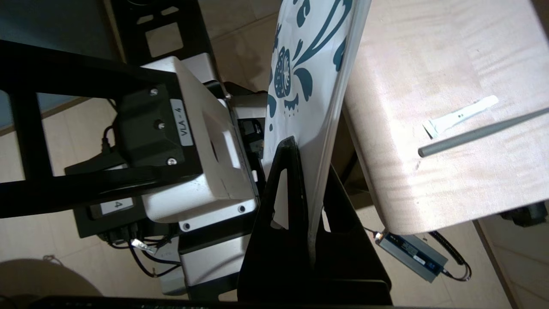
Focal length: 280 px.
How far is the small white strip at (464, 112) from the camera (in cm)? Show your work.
Real span ≈ 7.6 cm
Edges: (426, 132), (496, 96)
Span in pixels = √((496 - 426)² + (132 - 96)²) = 79 px
Distance from the camera = focal length · real span / span in pixels = 280 · 7.6 / 79 = 26.9 cm
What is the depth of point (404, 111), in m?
0.299
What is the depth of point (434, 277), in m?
0.928
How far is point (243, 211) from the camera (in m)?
0.451
